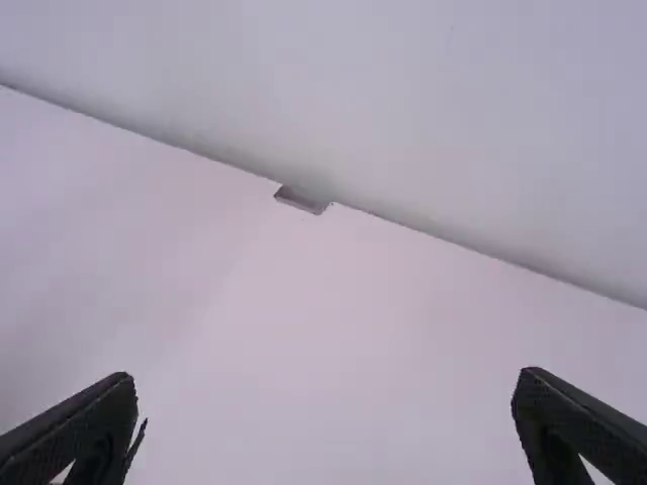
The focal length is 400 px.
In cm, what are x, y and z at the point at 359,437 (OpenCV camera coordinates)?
(2.6, 14.2, 29.5)

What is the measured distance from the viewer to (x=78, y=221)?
16.78 inches

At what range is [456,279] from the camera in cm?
40.8

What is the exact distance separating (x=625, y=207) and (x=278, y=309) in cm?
33.3

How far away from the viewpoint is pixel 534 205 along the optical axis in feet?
1.302

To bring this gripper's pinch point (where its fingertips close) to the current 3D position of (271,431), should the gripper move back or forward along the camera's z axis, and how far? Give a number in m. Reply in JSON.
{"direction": "forward", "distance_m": 0.199}

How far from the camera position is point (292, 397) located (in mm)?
313

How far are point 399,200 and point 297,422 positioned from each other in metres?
0.272

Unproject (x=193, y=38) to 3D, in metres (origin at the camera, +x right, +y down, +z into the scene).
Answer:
(-0.148, -0.236, 0.445)

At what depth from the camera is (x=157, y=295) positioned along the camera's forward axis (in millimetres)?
369

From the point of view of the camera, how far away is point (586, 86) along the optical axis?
1.035ft

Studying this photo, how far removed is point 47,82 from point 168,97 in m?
0.246

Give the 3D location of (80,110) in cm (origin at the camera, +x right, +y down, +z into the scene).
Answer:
(-38.3, -21.4, 61.5)

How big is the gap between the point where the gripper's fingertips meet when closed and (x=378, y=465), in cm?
22.7

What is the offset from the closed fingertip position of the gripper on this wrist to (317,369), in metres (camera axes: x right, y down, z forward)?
(-0.006, 0.067, 0.235)

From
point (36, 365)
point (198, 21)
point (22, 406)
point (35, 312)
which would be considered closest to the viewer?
point (22, 406)

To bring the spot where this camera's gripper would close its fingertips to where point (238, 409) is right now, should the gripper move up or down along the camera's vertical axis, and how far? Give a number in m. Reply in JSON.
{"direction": "down", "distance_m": 0.090}

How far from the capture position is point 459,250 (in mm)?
438

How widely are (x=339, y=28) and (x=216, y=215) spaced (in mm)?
231

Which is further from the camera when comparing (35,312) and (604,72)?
(35,312)

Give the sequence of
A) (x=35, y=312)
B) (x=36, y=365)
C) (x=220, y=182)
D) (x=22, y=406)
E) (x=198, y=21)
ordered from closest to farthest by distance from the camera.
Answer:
(x=22, y=406) → (x=36, y=365) → (x=35, y=312) → (x=198, y=21) → (x=220, y=182)

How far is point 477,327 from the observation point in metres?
0.369

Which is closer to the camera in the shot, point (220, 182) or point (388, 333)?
point (388, 333)

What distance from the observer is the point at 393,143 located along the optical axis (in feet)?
1.383

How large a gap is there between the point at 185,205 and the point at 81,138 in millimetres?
211

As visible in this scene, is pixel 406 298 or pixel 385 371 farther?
pixel 406 298

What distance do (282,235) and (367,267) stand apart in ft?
0.324
